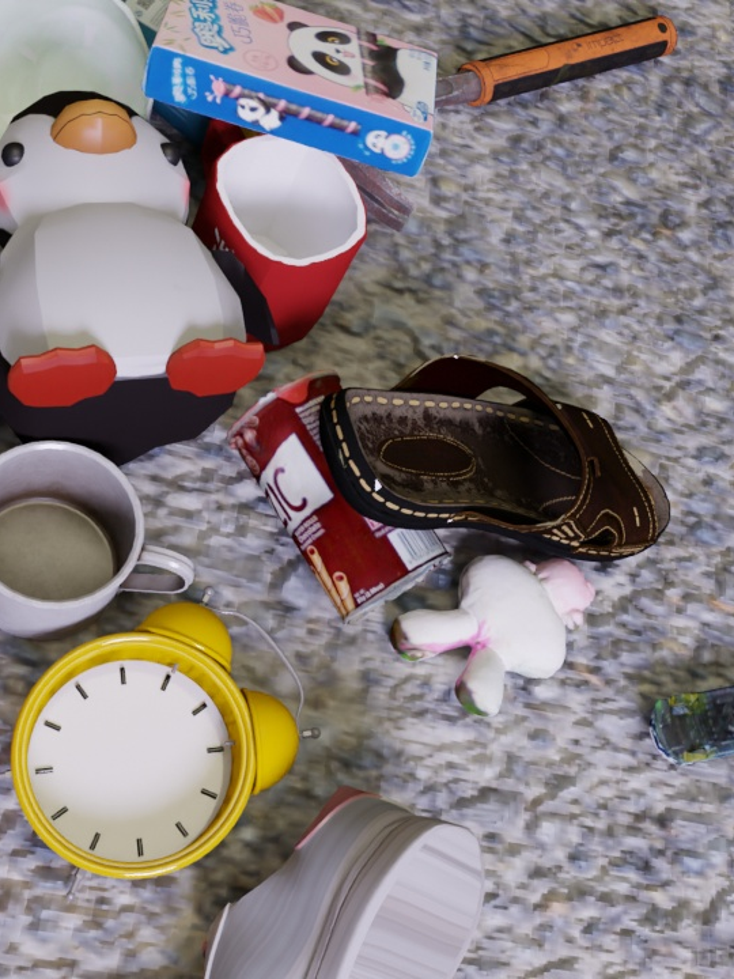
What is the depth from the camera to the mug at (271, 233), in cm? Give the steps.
Edges: (278, 137), (278, 348)
Physical span across the line of sight ≈ 12.0 cm
Span in the image = 348 − 137 = 211 px
Focal length ≈ 1250 px
Distance from the camera = focal length × physical span ÷ span in the image = 1250 × 12.0 ÷ 211 = 71.1 cm
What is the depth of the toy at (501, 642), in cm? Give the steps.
Edges: (455, 691), (593, 586)
Physical span across the line of sight ≈ 9.6 cm
Span in the image = √((593 − 455)² + (691 − 586)²) = 173 px
Distance from the camera = focal length × physical span ÷ span in the image = 1250 × 9.6 ÷ 173 = 69.4 cm
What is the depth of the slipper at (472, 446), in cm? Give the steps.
Edges: (319, 424), (663, 486)
Physical span across the line of sight ≈ 18.8 cm
Span in the image = √((663 − 319)² + (486 − 424)²) = 350 px
Distance from the camera = focal length × physical span ÷ span in the image = 1250 × 18.8 ÷ 350 = 67.1 cm
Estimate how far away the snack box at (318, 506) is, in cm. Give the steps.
Edges: (271, 392), (400, 594)
Physical span across the line of sight ≈ 12.9 cm
Span in the image = √((400 − 271)² + (594 − 392)²) = 240 px
Distance from the camera = focal length × physical span ÷ span in the image = 1250 × 12.9 ÷ 240 = 67.2 cm
